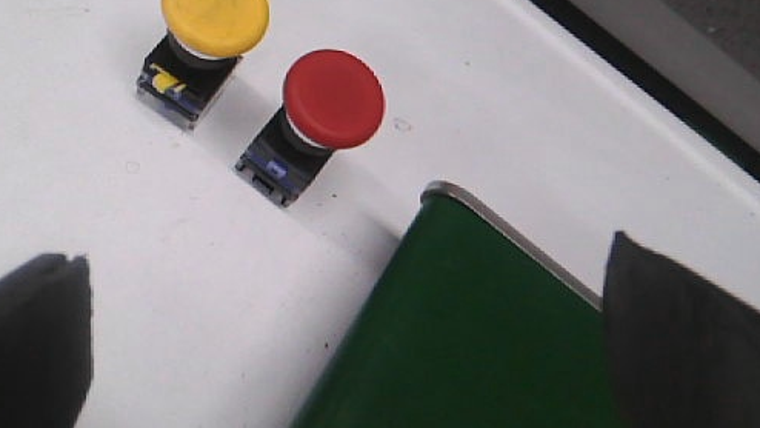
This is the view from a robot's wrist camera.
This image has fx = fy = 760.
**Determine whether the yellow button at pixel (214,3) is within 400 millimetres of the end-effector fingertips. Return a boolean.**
true

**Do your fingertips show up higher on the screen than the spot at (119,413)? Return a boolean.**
true

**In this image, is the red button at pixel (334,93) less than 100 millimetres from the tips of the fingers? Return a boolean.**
false

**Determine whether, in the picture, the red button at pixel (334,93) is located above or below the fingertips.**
above

